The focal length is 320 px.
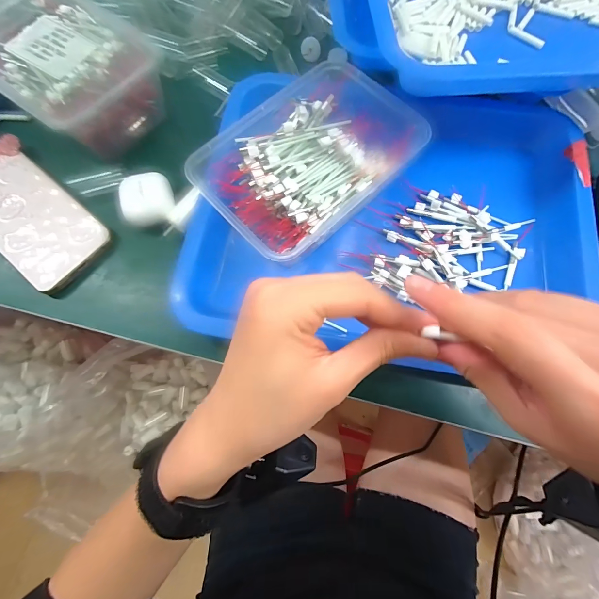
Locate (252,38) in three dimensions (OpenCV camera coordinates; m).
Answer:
(-0.051, -0.295, 0.362)

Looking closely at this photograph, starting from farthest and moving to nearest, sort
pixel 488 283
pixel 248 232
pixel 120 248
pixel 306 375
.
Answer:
pixel 120 248 > pixel 488 283 > pixel 248 232 > pixel 306 375

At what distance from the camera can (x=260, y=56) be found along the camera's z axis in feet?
1.172

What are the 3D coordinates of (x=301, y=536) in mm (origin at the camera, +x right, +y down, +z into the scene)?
(5, 279, 371)

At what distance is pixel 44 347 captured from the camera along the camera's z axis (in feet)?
2.121

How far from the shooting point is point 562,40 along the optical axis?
0.816ft

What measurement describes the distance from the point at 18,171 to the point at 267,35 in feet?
0.975

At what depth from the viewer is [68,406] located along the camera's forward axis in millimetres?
600

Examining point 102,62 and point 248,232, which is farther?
point 102,62

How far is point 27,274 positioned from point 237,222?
7.91 inches

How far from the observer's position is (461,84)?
0.242m

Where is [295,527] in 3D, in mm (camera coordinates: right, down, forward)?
(-3, 272, 376)

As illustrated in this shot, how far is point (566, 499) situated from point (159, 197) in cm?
37.7

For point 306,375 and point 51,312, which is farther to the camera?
point 51,312

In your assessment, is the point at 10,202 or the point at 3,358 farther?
the point at 3,358

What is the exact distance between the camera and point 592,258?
0.240 metres

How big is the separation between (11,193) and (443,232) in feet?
1.320

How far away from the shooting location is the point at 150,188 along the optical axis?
0.289 metres

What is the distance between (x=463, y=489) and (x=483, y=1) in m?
0.548

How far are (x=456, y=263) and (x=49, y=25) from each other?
0.425 meters

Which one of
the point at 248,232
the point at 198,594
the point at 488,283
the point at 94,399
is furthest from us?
the point at 94,399

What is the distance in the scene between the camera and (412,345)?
14.8 centimetres

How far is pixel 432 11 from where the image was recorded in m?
0.261
